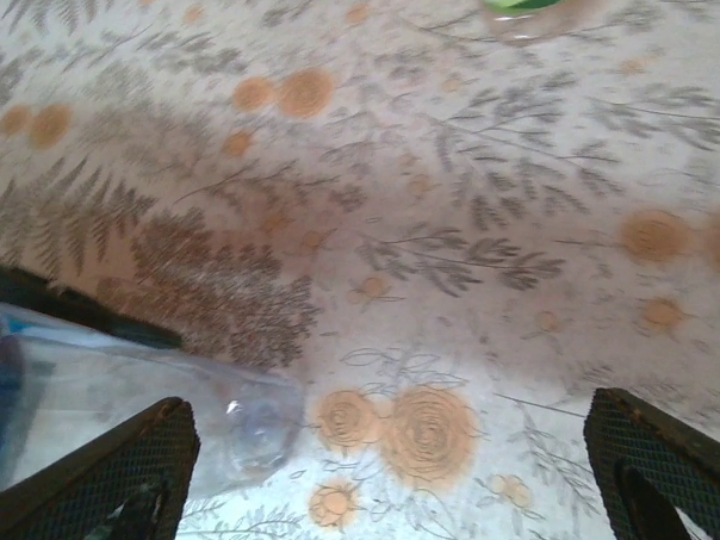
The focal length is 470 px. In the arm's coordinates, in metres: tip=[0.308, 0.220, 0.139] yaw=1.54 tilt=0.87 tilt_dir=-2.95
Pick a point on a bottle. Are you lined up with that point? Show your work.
Bottle: pixel (531, 5)
Spot straight below the gripper: (461, 429)
Offset right in the picture ≈ 0.054 m
Offset up in the picture ≈ 0.206 m
Picture right, in the arm's axes = (cos(yaw), sin(yaw)) = (cos(1.54), sin(1.54)) = (0.031, 1.000)
Picture up, in the arm's axes = (-sin(yaw), cos(yaw)) = (-1.000, 0.031)
Move = offset right × picture right + offset up × picture up = 0.054 × (0.031, 1.000) + 0.206 × (-1.000, 0.031) = (-0.204, 0.060) m
Target = tip + move = (0.308, 0.220) + (-0.204, 0.060) = (0.104, 0.280) m
Distance to move = √((-0.204)² + 0.060²) = 0.213 m
Lined up (within 0.02 m)? 0.213 ≥ 0.02, so no
